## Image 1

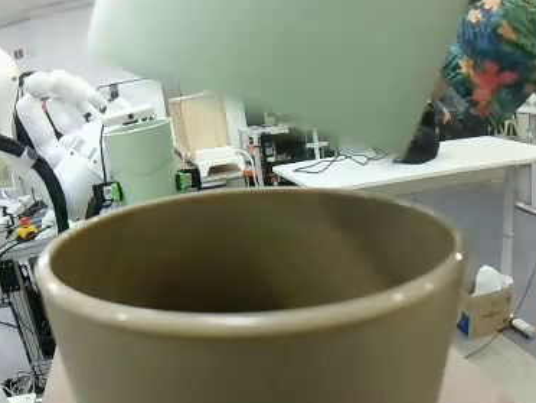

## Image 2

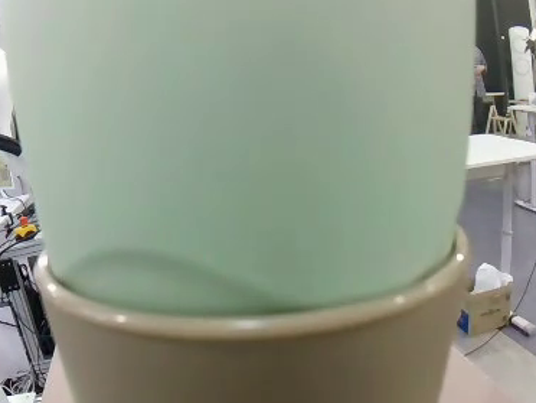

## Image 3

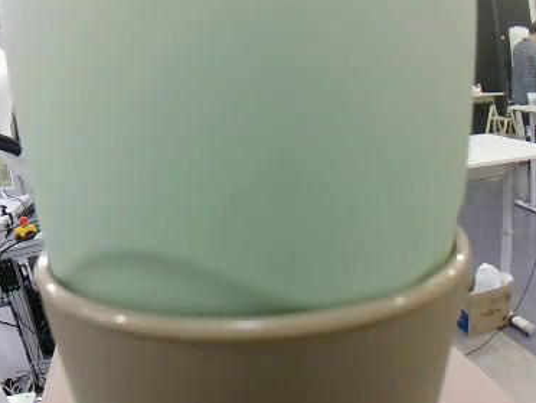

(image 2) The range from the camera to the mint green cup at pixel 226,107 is 5.7 centimeters.
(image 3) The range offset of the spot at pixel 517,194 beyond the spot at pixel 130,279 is 426.1 centimeters.
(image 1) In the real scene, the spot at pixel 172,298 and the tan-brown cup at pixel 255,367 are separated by 6.2 centimeters, point to point.
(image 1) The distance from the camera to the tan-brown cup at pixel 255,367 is 6.0 centimeters.
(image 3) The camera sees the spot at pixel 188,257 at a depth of 6.5 centimeters.
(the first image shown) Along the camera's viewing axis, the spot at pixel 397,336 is 6.5 centimeters out.
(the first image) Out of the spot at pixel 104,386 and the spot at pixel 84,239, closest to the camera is the spot at pixel 104,386.
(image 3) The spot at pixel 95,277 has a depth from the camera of 7.1 centimeters.
